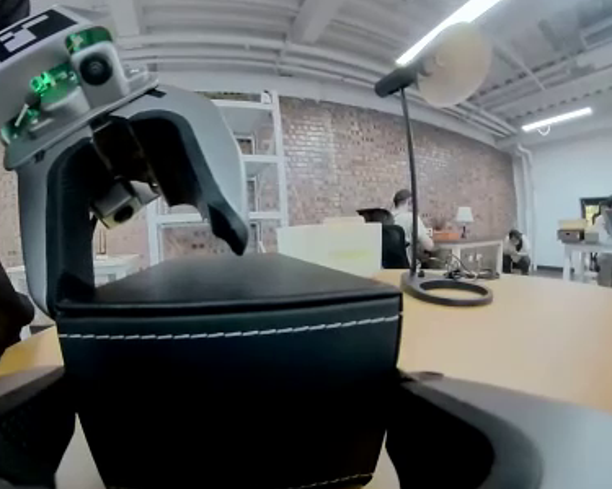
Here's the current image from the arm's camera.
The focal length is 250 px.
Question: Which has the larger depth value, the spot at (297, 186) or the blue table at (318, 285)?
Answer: No blue table visible.

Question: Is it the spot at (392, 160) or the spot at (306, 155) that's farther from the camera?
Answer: spot at (392, 160)

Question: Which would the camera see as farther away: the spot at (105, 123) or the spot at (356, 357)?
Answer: spot at (105, 123)

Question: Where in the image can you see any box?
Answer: (224, 374)

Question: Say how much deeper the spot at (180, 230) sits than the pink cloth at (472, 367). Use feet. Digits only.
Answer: Not visible.

